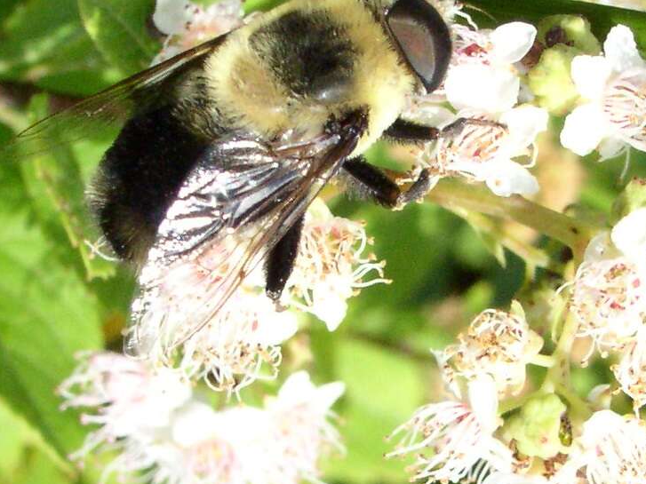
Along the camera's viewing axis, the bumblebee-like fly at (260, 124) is 6.5 cm out.
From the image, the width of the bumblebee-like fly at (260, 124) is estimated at 0.9 cm.
